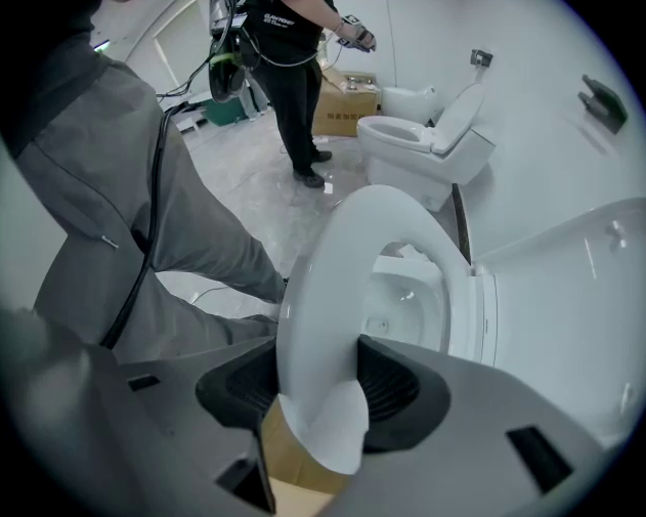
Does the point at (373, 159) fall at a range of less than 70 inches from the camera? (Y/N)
Y
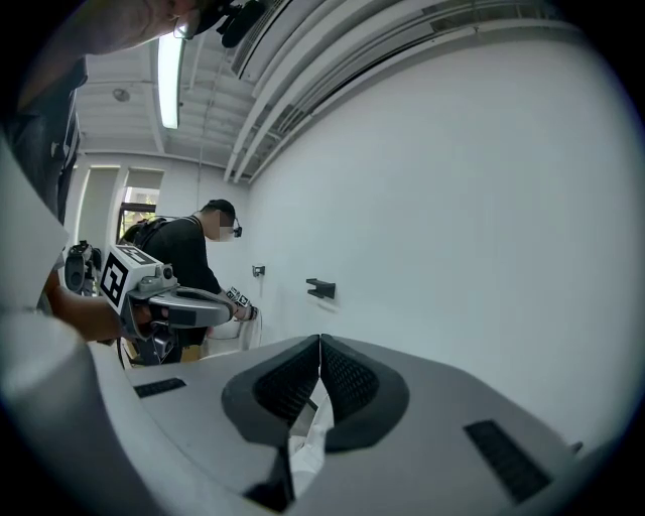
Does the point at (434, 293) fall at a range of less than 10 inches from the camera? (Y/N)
N
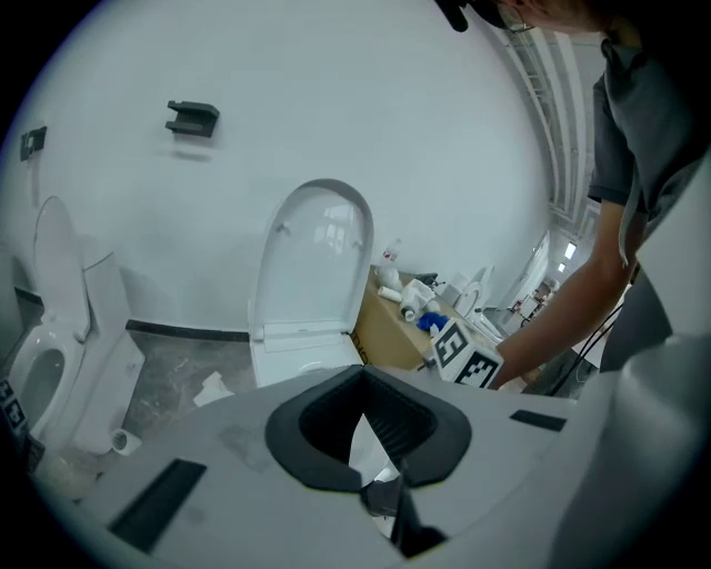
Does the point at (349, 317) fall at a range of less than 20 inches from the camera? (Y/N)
N
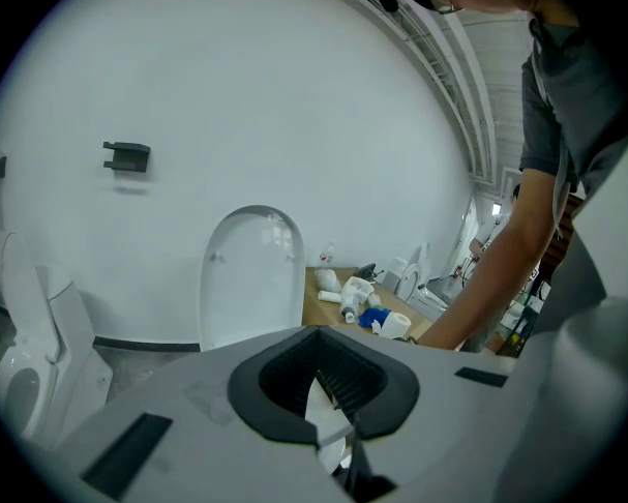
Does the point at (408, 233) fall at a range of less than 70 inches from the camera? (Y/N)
Y
